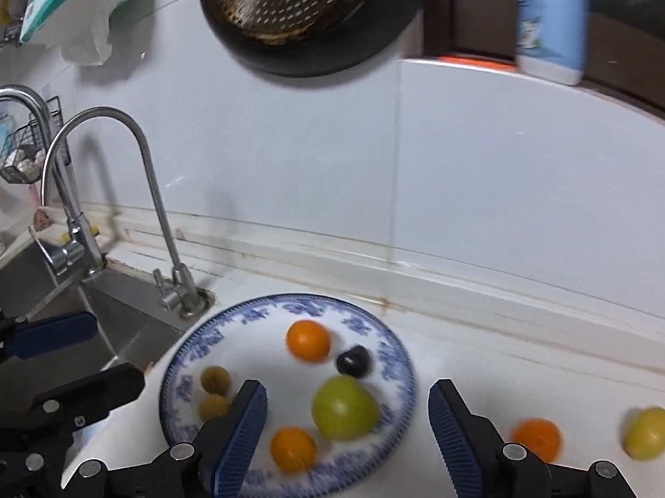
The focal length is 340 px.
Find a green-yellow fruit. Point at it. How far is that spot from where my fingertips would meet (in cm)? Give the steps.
Where the fingertips would meet: pixel (350, 387), depth ≈ 12.9 cm
Green-yellow fruit: pixel (343, 408), depth ≈ 21.5 cm
Ahead = object depth - fingertip depth = 21.5 - 12.9 = 8.6 cm
Right of the fingertips ≈ -0.4 cm
Down from the fingertips ≈ 3.9 cm
Distance = √(ahead² + right² + down²) = √(8.6² + (-0.4)² + 3.9²) = 9.5 cm
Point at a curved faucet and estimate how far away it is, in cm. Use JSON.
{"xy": [183, 297], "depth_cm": 35.9}
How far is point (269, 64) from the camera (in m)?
0.241
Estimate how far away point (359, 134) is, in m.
0.278
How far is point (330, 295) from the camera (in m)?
0.378
